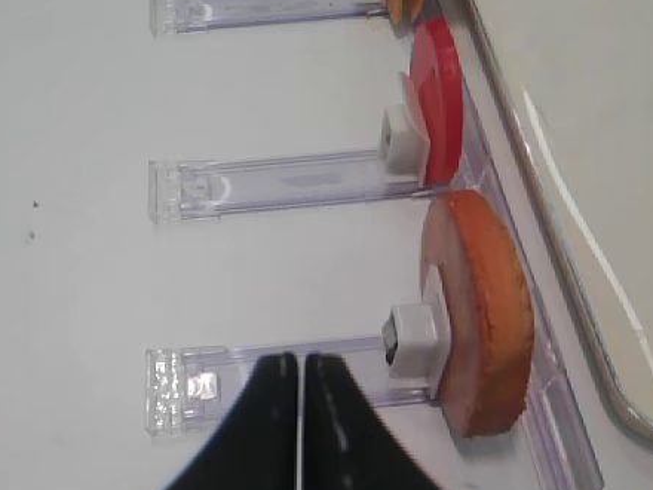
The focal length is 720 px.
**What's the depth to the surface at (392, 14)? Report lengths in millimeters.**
455 millimeters

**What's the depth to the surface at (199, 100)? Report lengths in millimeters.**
431 millimeters

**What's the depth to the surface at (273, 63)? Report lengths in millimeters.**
448 millimeters

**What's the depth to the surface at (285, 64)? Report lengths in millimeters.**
447 millimeters

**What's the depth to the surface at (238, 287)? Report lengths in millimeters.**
361 millimeters

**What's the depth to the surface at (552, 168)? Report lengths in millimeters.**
388 millimeters

